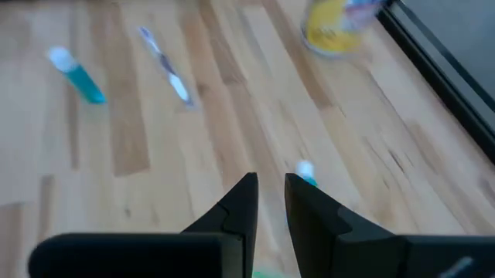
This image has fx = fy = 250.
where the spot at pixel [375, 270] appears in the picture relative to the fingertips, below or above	below
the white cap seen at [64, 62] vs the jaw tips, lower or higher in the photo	higher
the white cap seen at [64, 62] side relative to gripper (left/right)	left
